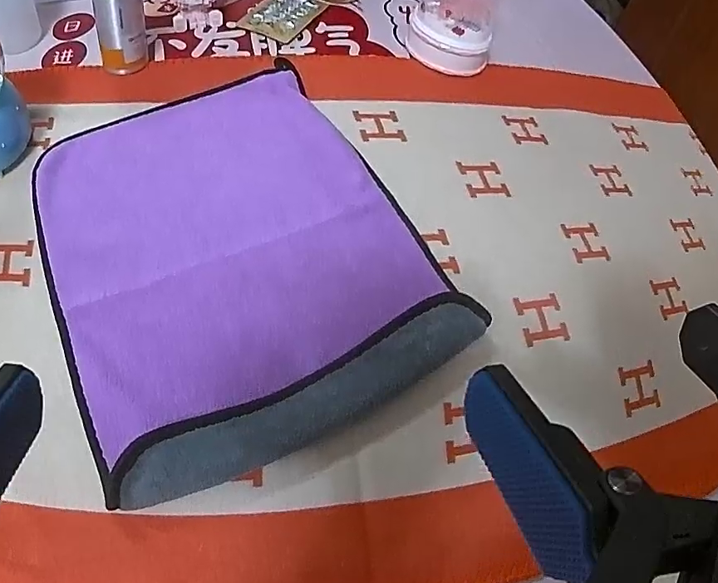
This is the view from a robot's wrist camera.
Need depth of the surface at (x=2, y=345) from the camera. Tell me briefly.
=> Depth: 31.3 centimetres.
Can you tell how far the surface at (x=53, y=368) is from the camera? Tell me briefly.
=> 31.7 centimetres from the camera.
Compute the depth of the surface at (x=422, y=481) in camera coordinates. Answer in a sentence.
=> The surface at (x=422, y=481) sits about 34.0 centimetres away.
